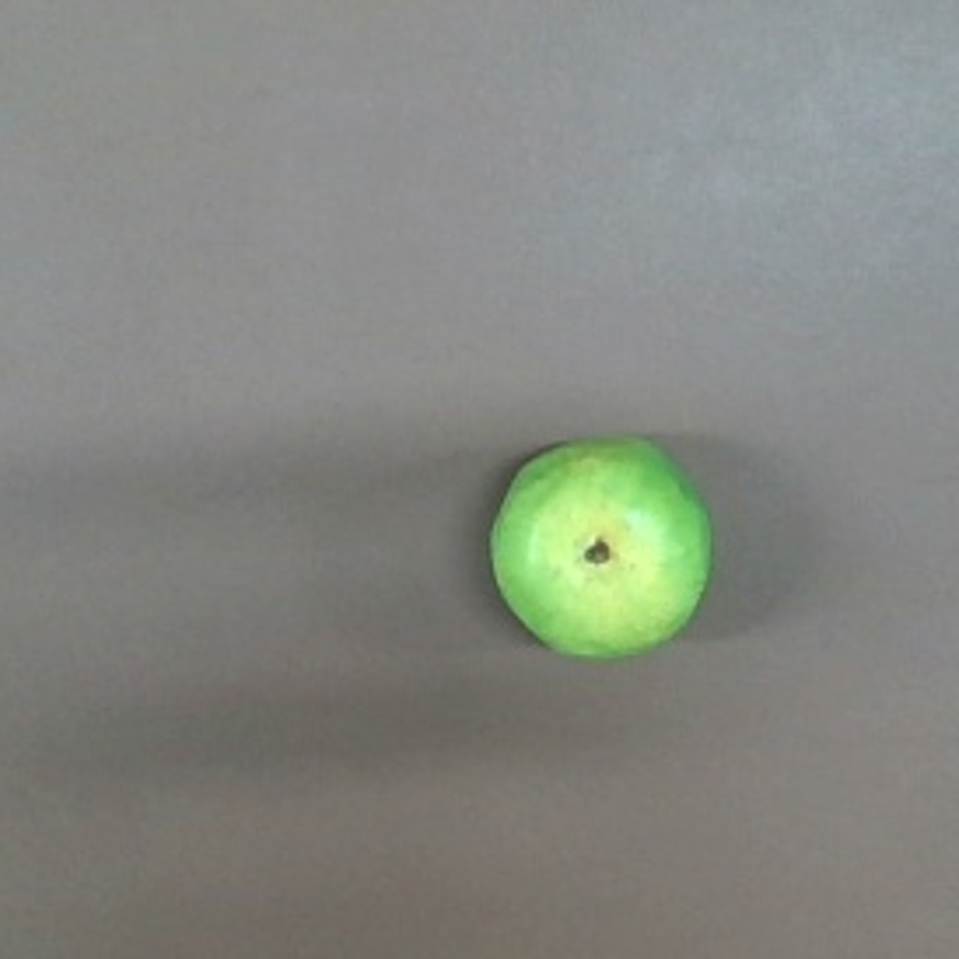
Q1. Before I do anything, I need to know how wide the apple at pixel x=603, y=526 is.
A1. roughly 75 mm

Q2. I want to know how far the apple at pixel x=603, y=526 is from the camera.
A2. roughly 451 mm

